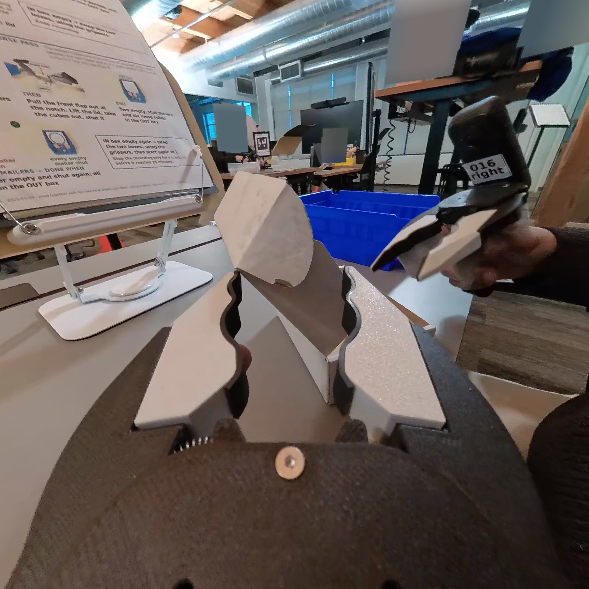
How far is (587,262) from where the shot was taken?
0.274 metres

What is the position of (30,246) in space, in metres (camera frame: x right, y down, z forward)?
(-0.264, -0.048, 0.247)

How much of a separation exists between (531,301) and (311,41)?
5878mm

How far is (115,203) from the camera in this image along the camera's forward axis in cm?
29.6

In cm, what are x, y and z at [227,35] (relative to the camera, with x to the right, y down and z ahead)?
(-130.8, -505.5, 482.1)

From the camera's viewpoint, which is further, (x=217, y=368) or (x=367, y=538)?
(x=217, y=368)

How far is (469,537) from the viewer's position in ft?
0.135

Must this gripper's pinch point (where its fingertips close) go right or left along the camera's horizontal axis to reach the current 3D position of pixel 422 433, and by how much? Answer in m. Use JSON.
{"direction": "right", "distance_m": 0.031}

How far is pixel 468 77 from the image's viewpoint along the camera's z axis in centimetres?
120.4

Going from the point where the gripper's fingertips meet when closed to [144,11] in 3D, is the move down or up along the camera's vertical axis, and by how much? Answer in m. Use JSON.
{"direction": "up", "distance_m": 3.695}

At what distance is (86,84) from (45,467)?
1.310ft

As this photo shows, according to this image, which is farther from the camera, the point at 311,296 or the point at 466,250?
the point at 466,250

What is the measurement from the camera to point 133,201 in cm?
31.2

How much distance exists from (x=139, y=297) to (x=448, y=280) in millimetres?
499

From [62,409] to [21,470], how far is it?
0.052 metres

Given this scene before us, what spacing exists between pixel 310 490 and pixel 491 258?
0.325 m

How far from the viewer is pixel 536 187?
4306 mm

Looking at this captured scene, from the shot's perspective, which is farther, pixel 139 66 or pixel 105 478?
pixel 139 66

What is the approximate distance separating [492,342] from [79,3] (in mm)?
1770

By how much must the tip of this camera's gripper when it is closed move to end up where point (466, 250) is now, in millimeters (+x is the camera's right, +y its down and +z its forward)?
(151, -24, 65)

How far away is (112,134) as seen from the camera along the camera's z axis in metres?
0.305

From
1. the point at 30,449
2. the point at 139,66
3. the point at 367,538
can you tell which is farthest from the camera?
the point at 139,66

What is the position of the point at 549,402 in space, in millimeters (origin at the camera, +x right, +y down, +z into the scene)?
(309, 130, 299)

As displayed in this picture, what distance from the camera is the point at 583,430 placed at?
0.190 metres

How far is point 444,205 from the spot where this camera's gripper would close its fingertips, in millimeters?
233

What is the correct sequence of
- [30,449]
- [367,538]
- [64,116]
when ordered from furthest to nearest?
[64,116] > [30,449] > [367,538]

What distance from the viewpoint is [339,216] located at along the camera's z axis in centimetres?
45.5
